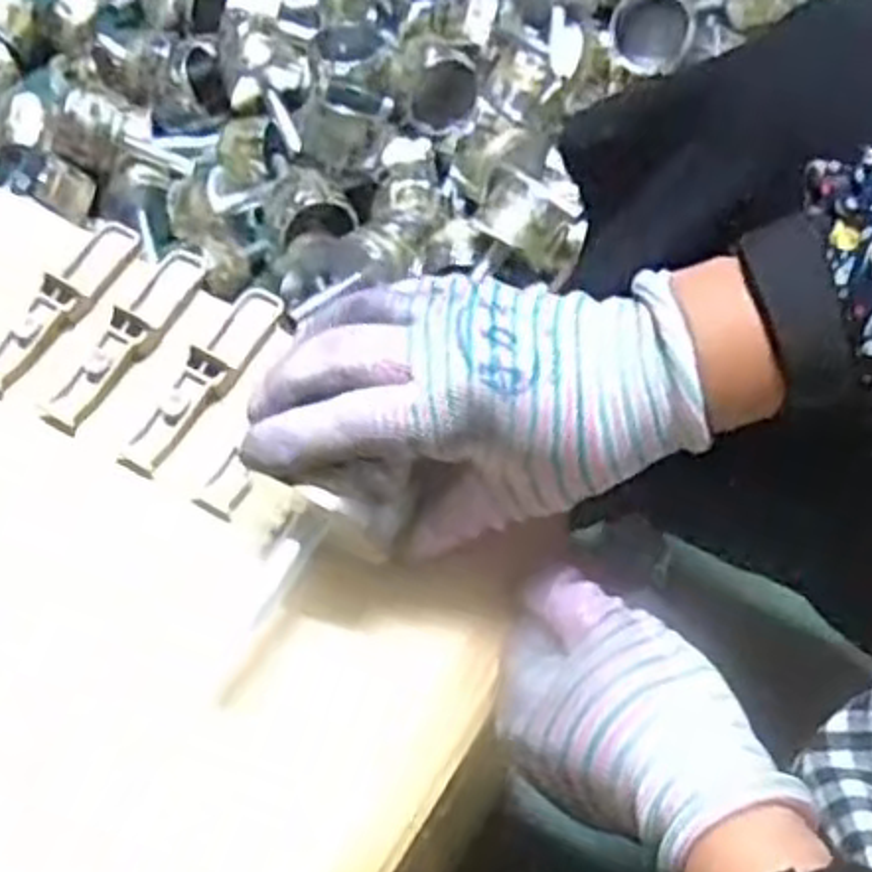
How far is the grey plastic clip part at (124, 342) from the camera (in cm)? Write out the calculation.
Endpoints: (194, 253), (53, 425)
Physical span ≈ 9.6 cm
Span in pixels = sqrt((194 - 53)^2 + (425 - 253)^2) = 222 px
Focal length ≈ 1110 px
Distance = focal length * physical span / span in pixels = 1110 * 9.6 / 222 = 48.0 cm
